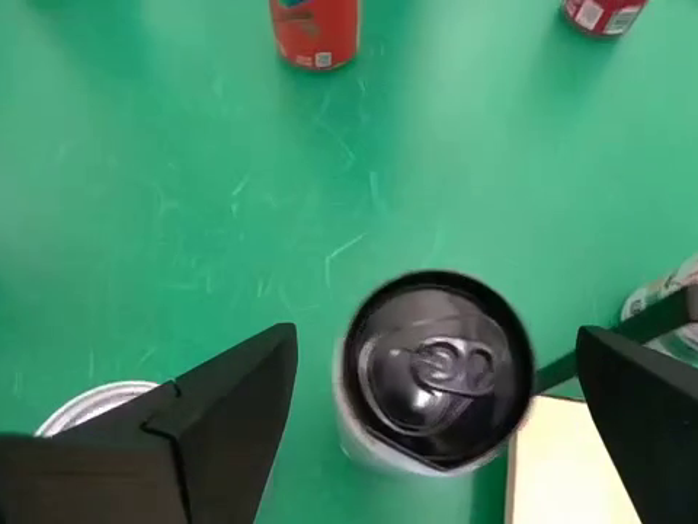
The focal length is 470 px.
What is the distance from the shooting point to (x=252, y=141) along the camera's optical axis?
34.1cm

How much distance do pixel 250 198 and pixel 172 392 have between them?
0.258 meters

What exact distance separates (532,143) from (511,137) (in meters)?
0.017

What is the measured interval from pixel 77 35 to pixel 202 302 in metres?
0.247

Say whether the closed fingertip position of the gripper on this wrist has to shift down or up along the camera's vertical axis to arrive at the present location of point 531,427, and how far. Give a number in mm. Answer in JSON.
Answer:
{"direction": "down", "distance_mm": 59}

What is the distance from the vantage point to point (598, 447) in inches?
8.28

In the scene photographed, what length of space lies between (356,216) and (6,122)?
24.7cm

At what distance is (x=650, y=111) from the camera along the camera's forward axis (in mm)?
365

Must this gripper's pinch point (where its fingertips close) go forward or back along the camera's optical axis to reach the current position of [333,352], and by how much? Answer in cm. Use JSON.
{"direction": "forward", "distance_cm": 16.8}

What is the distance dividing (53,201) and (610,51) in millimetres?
445

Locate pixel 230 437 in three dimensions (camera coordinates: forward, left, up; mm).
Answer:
(75, 18, -27)

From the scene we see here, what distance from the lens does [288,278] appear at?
0.296 metres

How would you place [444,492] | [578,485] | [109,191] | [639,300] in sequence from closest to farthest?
[578,485]
[444,492]
[639,300]
[109,191]

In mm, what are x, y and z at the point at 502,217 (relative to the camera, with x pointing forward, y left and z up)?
(320, -107, 31)

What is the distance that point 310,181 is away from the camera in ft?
1.078

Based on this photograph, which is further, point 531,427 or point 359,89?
point 359,89

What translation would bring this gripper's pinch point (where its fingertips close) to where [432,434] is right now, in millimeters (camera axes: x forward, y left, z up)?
(2, 2, -21)

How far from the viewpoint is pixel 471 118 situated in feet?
1.169

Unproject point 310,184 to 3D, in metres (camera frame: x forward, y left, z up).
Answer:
(0.327, 0.025, 0.053)

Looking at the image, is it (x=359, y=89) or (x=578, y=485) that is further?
(x=359, y=89)

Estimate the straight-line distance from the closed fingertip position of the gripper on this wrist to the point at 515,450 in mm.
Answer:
140

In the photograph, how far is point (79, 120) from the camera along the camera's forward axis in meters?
0.346

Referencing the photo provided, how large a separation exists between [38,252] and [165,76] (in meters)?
0.155

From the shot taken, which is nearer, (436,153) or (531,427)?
(531,427)

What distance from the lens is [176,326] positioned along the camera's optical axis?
0.280 meters

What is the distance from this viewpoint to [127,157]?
33.3cm

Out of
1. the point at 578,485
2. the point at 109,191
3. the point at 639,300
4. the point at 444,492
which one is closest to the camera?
the point at 578,485
